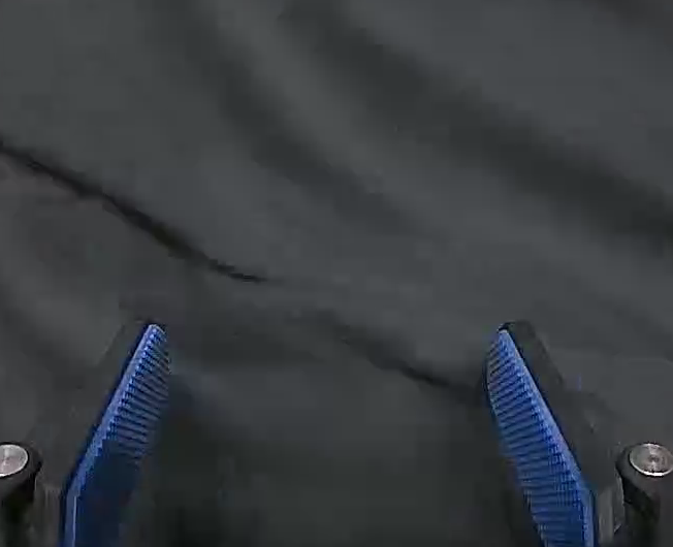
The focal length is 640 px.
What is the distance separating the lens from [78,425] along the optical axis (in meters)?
0.089

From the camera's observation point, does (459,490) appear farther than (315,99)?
No

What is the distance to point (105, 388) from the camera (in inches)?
3.89

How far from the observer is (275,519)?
0.134 metres

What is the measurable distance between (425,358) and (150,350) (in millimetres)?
66

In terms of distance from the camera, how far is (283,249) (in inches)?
6.85

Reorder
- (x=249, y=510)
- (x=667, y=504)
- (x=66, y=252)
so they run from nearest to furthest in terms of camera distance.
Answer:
1. (x=667, y=504)
2. (x=249, y=510)
3. (x=66, y=252)

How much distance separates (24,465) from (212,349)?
82 millimetres

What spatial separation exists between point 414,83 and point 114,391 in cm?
14.9

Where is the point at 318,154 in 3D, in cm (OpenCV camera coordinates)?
(-0.5, -3.6, 19.2)

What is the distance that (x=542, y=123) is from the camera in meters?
0.186

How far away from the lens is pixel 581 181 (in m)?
0.171

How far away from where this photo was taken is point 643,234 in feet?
0.518

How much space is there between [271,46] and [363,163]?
0.073 metres

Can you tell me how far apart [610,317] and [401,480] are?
0.212ft

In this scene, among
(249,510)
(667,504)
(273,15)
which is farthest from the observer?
(273,15)

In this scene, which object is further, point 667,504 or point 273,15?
point 273,15

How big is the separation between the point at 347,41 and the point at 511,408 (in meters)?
0.160

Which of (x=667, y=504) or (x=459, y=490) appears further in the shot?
(x=459, y=490)

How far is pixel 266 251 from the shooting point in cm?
17.5

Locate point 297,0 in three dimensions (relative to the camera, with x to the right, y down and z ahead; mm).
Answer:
(-16, -113, 246)

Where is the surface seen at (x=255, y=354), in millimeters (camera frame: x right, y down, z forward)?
(-20, 20, 157)

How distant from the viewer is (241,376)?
0.503 ft
